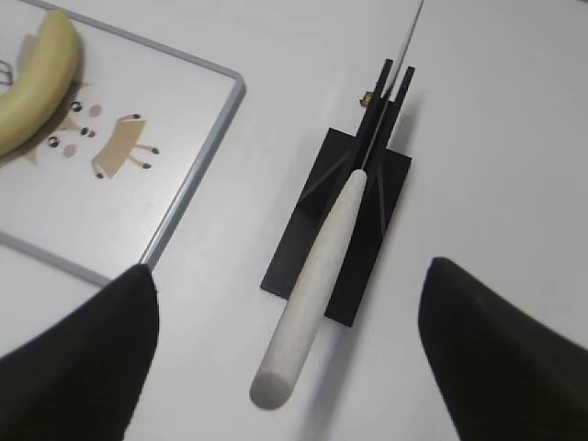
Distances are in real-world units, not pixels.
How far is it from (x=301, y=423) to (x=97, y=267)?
19.9 cm

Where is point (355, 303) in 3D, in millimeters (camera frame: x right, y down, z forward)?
(47, 80, 361)

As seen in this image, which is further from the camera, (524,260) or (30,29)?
(30,29)

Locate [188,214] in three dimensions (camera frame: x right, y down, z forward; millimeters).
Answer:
(-91, 9, 383)

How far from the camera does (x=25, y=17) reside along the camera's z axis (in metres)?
0.432

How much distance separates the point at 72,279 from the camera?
36.3cm

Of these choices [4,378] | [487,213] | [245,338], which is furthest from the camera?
[487,213]

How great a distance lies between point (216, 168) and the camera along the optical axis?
1.302ft

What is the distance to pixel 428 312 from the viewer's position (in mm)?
111

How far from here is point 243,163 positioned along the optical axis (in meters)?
0.398

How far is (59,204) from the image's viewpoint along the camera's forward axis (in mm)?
377

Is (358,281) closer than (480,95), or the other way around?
(358,281)

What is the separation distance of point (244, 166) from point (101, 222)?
0.127 m

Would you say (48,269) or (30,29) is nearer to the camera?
(48,269)

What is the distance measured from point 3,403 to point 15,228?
36.0 centimetres

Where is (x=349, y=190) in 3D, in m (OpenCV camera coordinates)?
(0.029, -0.007, 0.246)

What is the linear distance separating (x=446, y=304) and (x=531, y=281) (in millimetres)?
315

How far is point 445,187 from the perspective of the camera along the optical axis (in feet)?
1.295

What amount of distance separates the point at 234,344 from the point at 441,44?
335mm

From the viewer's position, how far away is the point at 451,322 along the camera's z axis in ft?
0.328

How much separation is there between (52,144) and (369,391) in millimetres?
333

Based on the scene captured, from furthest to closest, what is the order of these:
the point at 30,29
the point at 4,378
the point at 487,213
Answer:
the point at 30,29
the point at 487,213
the point at 4,378

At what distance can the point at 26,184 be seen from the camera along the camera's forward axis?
38.2 cm
